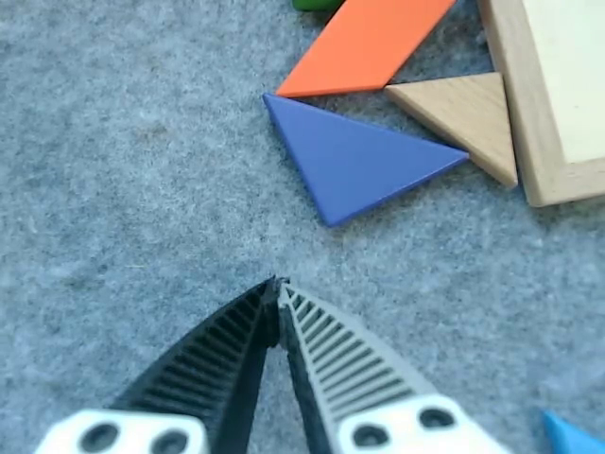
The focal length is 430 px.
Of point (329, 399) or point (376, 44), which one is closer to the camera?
point (329, 399)

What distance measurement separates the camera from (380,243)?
0.132 m

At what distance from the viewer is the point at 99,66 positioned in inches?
5.83

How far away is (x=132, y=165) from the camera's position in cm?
14.4

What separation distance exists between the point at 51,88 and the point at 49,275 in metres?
0.065

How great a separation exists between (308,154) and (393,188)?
0.027 meters

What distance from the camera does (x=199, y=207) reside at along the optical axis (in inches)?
5.52

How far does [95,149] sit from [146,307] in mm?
56

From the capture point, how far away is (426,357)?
0.128m

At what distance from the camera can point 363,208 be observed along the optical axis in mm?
125

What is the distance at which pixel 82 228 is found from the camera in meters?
0.144

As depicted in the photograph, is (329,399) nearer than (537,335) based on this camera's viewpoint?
Yes

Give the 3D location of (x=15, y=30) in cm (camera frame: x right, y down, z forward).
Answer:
(-10.4, -7.1, 15.3)

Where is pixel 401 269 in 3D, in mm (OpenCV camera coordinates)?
(30, 12, 131)

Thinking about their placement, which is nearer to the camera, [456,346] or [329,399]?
[329,399]

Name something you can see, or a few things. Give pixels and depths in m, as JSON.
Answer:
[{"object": "orange parallelogram", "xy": [373, 43], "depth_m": 0.127}, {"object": "dark blue triangle", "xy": [364, 161], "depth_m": 0.126}, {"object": "wood-coloured triangle", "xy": [463, 113], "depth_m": 0.125}]

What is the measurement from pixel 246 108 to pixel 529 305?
10.7cm

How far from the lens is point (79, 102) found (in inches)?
5.83
